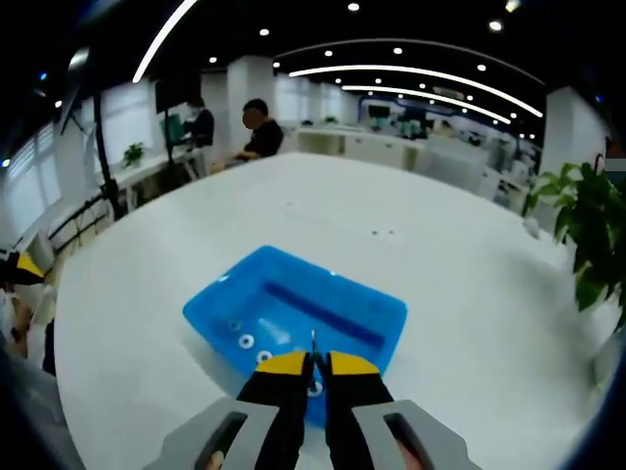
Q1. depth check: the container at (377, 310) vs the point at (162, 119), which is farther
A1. The point at (162, 119).

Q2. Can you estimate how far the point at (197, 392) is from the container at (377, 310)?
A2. 190 millimetres.

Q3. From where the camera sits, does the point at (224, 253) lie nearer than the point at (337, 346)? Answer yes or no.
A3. No.

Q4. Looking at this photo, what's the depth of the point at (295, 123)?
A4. 4659 millimetres.

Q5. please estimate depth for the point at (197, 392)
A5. 136 millimetres.

